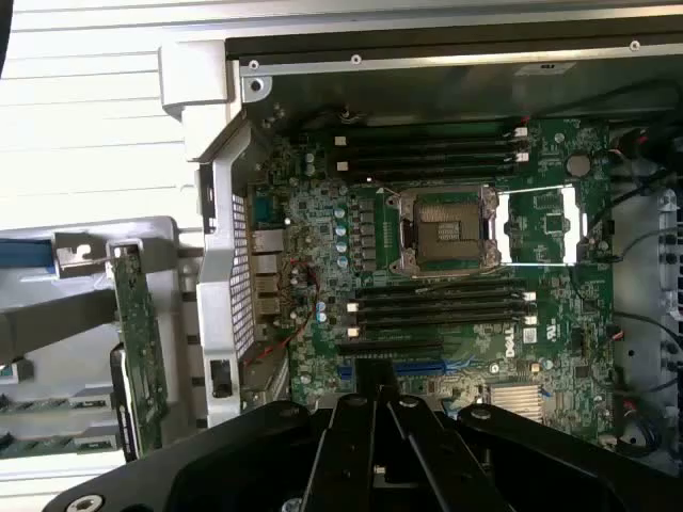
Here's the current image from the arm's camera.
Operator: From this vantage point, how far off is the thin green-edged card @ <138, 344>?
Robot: 31.4 cm
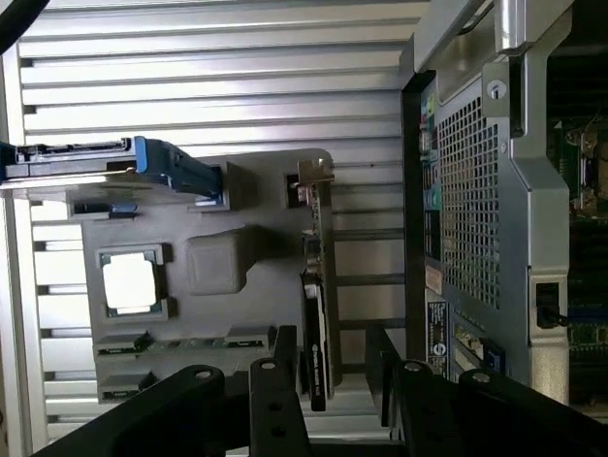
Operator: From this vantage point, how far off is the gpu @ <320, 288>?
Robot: 25.3 cm
